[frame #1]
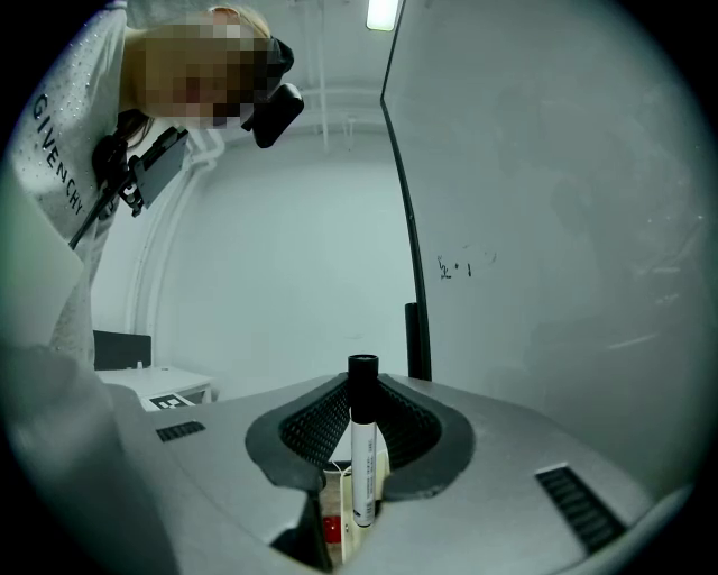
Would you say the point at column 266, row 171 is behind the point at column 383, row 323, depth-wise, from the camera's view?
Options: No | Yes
Yes

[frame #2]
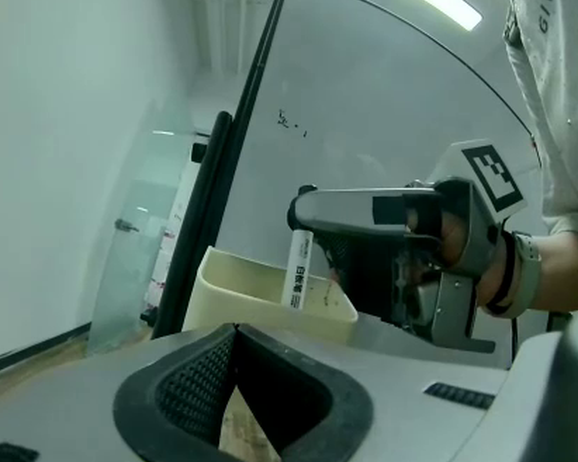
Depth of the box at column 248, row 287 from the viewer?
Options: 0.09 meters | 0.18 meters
0.18 meters

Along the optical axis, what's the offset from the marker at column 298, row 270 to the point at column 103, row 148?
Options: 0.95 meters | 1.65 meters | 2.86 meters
0.95 meters

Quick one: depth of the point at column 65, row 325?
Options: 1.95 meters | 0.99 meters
0.99 meters

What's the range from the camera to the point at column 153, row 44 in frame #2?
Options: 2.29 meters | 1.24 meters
1.24 meters

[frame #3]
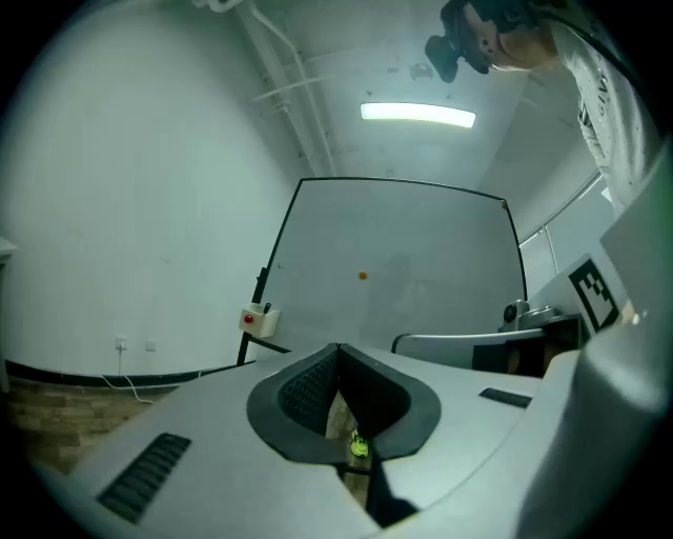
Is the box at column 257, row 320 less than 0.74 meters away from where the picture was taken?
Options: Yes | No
Yes

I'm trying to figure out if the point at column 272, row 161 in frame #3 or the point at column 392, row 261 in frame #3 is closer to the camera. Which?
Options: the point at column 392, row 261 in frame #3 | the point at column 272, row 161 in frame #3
the point at column 392, row 261 in frame #3

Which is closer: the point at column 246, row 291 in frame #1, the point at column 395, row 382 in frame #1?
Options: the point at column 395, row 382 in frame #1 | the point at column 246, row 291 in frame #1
the point at column 395, row 382 in frame #1

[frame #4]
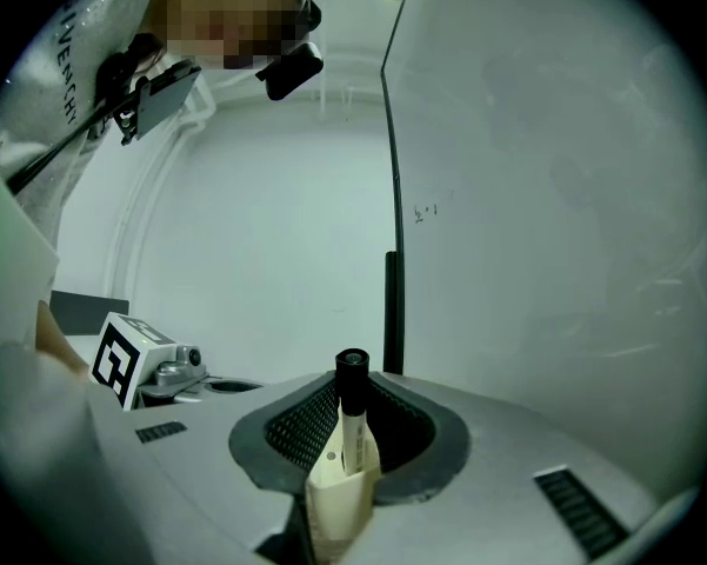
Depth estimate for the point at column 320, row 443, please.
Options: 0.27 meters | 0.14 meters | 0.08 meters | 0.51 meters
0.08 meters

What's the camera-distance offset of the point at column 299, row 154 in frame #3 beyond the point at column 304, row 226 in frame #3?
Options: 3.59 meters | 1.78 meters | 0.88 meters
1.78 meters

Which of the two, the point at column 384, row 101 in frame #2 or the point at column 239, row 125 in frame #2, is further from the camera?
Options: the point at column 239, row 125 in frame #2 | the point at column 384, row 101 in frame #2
the point at column 384, row 101 in frame #2

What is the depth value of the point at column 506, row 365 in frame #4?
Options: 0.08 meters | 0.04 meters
0.08 meters

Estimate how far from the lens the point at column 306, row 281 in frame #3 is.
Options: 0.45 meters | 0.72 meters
0.72 meters

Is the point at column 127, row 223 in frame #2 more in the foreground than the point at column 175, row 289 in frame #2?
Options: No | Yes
No

